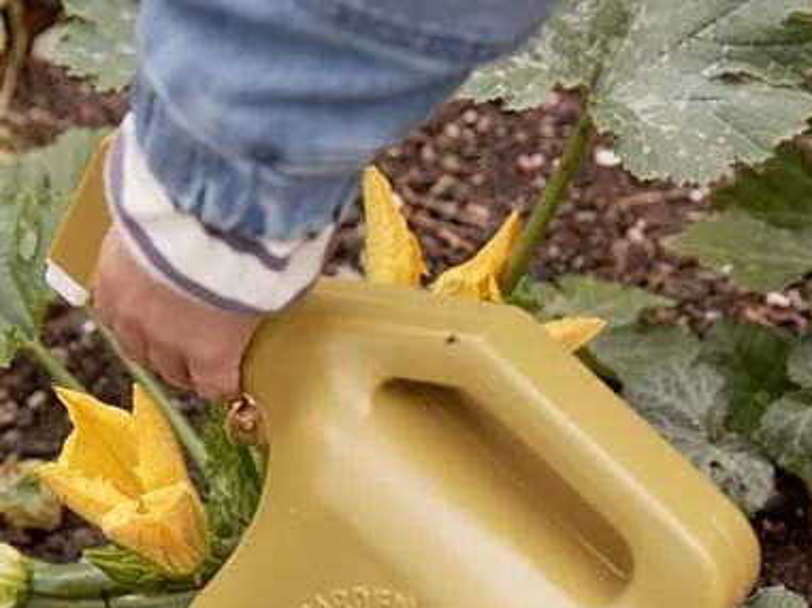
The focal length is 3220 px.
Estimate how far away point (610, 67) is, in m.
1.36
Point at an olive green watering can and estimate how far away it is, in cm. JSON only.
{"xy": [429, 579], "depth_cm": 105.3}
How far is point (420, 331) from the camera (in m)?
1.05
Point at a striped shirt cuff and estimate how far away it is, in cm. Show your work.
Pixel: (203, 244)
Endpoints: (107, 186), (297, 299)
Size in pixels = sqrt((297 - 107)^2 + (299 - 186)^2) = 221 px
True size ≈ 7.0 cm
Depth = focal length * true size / size in pixels = 3220 * 7.0 / 221 = 102.0 cm
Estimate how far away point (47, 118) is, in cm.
170.7
